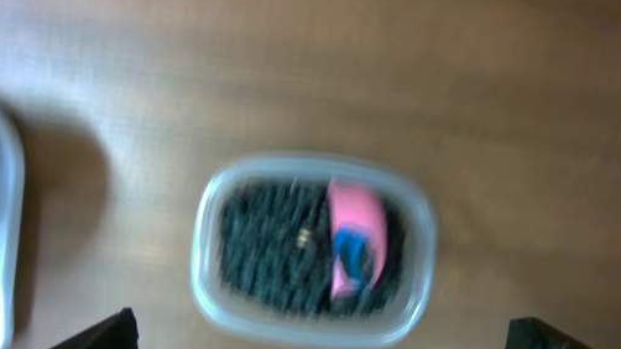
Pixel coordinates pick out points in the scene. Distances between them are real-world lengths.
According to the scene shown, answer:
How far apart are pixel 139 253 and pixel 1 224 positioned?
109mm

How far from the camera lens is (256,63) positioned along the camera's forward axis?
0.347 meters

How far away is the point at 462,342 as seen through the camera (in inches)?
12.87

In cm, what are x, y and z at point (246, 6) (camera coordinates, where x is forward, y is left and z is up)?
(34.9, 5.4, 14.3)

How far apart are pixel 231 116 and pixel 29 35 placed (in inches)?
7.58

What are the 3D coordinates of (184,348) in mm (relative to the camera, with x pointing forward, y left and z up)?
(342, 107, -149)

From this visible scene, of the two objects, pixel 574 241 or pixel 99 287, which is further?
pixel 99 287

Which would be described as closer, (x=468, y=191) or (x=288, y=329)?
(x=288, y=329)

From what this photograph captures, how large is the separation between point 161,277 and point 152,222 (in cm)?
4.8

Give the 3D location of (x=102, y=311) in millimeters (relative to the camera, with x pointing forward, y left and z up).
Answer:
(348, 180, -118)

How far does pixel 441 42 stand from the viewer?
337mm

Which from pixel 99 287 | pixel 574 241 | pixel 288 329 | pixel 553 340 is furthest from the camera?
pixel 99 287

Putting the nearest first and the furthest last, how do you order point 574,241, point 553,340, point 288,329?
point 553,340
point 288,329
point 574,241

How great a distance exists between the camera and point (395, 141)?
0.337 metres

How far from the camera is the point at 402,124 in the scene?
0.337 metres

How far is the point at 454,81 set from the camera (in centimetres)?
33.5

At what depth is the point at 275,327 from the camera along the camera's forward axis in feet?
0.879

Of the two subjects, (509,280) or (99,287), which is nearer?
(509,280)

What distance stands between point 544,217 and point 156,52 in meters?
0.359

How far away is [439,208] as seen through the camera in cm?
33.2

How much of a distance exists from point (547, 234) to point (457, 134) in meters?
0.113

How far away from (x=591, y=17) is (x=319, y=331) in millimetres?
337

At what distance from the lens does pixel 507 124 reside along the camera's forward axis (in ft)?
1.086
